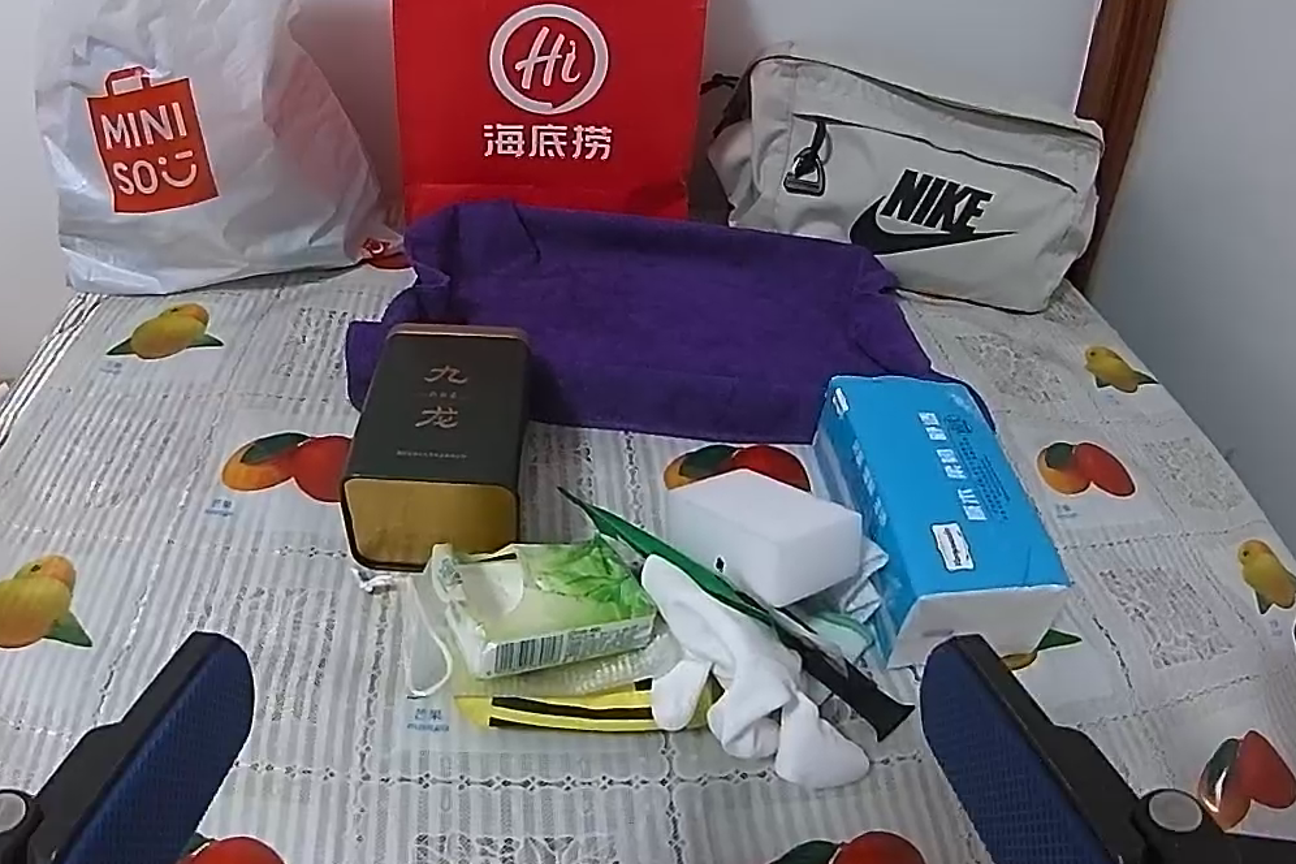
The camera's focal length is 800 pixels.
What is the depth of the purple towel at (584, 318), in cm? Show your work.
Physical size ≈ 34.6 cm
Endpoints: (392, 299), (925, 353)
Size in pixels = √((925 − 392)² + (353 − 299)²) = 536 px
Depth = focal length × physical size ÷ size in pixels = 800 × 34.6 ÷ 536 = 51.6 cm
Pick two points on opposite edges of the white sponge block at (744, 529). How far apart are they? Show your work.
Physical size ≈ 9.4 cm
Endpoints: (665, 498), (855, 573)
Size in pixels = √((855 − 665)² + (573 − 498)²) = 204 px
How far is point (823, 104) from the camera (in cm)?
58.9
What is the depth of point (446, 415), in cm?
36.7
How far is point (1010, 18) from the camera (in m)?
0.668
